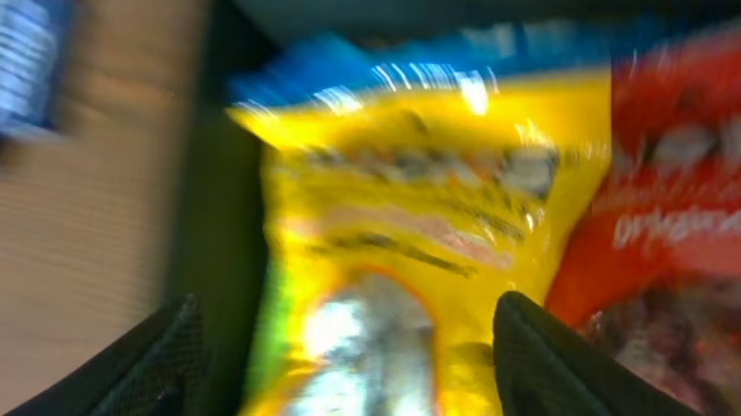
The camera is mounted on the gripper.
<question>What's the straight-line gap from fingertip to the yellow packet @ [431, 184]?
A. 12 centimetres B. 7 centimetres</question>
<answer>B</answer>
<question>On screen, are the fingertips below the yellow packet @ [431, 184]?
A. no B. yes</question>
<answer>B</answer>
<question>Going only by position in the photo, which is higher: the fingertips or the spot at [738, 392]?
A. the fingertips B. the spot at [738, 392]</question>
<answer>A</answer>
